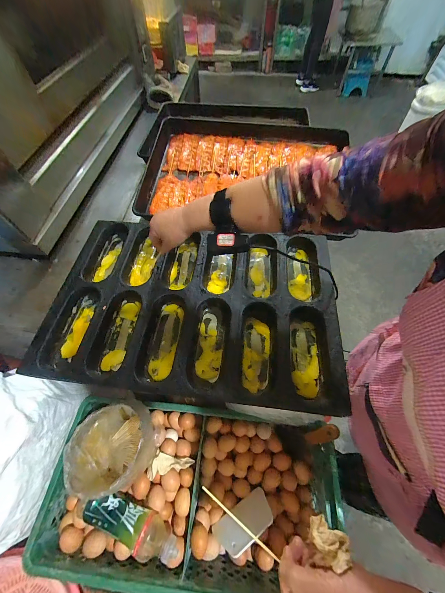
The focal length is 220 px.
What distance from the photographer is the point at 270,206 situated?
31.9cm

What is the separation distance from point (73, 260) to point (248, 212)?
0.525 meters

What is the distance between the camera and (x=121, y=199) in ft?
2.539

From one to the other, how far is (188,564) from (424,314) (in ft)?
2.227

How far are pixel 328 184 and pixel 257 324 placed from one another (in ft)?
0.968

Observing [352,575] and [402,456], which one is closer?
[352,575]

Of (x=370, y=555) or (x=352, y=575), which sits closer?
(x=352, y=575)

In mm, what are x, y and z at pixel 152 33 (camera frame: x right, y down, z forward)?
(-341, -1284, 1077)

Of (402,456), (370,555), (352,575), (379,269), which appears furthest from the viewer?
(379,269)

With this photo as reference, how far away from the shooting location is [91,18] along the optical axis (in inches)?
31.90

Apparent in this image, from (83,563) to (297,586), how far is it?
0.485 m

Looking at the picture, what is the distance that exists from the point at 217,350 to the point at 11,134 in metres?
0.889

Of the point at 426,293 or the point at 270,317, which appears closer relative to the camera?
the point at 426,293

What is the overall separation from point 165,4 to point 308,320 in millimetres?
1900

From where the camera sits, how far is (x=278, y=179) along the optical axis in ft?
0.988

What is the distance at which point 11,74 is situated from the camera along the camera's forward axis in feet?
1.762

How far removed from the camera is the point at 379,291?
1347 millimetres

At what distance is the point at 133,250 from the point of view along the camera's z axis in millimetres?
565

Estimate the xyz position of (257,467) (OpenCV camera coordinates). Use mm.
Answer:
(95, 465, 601)

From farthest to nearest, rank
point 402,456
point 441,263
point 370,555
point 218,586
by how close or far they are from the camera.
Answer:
point 370,555
point 218,586
point 402,456
point 441,263

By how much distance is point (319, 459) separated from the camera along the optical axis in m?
0.612

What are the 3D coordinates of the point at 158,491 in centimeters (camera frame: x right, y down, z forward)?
(-15.9, 48.4, 54.6)

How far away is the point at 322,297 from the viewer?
46.4 cm
